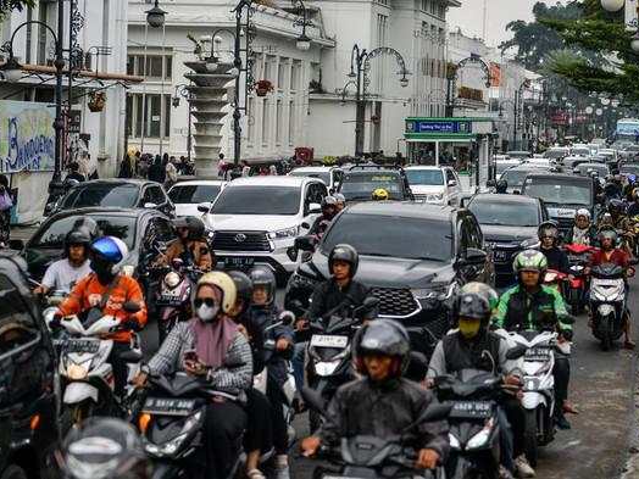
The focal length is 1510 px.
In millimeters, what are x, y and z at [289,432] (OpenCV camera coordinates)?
(-223, 1440, 11305)

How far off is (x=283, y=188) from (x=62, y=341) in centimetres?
1658

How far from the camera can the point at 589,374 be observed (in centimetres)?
1854

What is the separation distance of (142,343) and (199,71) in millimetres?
32995

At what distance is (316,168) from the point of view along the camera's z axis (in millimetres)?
43219

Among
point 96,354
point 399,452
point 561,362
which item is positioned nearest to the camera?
point 399,452

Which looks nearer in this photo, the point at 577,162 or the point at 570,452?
the point at 570,452

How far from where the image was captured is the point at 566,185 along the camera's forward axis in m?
35.6

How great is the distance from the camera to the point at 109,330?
437 inches

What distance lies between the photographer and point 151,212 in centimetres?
2117

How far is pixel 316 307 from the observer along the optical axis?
12703 mm

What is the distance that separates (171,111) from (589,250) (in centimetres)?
5052

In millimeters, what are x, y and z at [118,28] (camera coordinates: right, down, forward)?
(-7359, -7739, 55506)

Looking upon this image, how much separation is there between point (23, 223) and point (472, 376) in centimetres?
3201

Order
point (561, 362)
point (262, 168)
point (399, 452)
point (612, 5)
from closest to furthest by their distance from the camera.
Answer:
point (399, 452), point (561, 362), point (612, 5), point (262, 168)

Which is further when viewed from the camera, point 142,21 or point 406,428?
point 142,21

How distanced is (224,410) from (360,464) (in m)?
1.37

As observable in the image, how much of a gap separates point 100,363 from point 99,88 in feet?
133

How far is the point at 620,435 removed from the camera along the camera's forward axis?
14232 mm

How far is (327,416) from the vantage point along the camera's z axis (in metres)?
8.07

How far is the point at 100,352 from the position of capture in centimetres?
1089

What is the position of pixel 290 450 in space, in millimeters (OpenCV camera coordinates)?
(-243, 1790, 12836)

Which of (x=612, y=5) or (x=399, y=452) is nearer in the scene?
(x=399, y=452)
